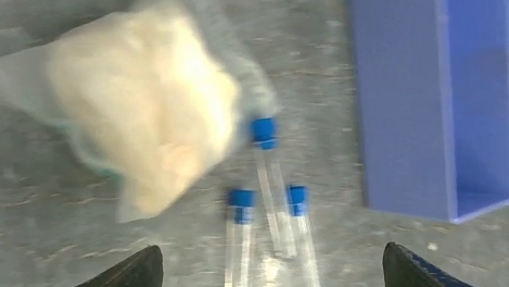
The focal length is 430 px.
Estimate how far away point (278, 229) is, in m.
0.26
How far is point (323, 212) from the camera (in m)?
0.28
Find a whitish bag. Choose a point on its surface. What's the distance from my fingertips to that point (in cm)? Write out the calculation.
Where the fingertips would meet: pixel (272, 258), depth ≈ 14.9 cm
Whitish bag: pixel (152, 88), depth ≈ 18.6 cm
Ahead = object depth - fingertip depth = 18.6 - 14.9 = 3.7 cm
Right of the fingertips ≈ -5.3 cm
Down from the fingertips ≈ -6.9 cm
Total distance = √(ahead² + right² + down²) = √(3.7² + (-5.3)² + (-6.9)²) = 9.5 cm
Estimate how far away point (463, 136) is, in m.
0.31
